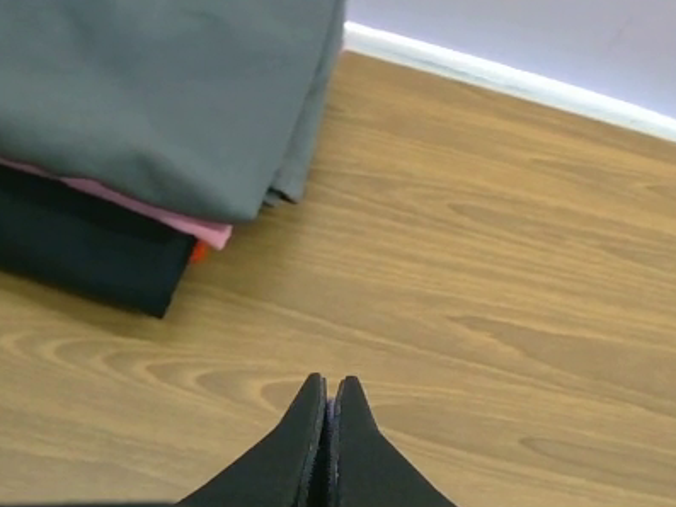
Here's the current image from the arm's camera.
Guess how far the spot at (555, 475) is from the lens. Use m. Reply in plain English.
The spot at (555, 475) appears at a camera distance of 0.367 meters.
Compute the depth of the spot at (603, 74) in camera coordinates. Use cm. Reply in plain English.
Looking through the camera, the spot at (603, 74) is about 57.4 centimeters away.
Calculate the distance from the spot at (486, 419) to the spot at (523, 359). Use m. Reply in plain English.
From the spot at (486, 419) to the spot at (523, 359) it is 0.051 meters.
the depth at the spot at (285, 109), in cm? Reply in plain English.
The spot at (285, 109) has a depth from the camera of 36.9 centimeters.
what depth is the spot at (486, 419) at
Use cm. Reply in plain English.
From the viewpoint of this photo, the spot at (486, 419) is 38.1 centimeters away.
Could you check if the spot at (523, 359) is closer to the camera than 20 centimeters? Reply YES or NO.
NO.
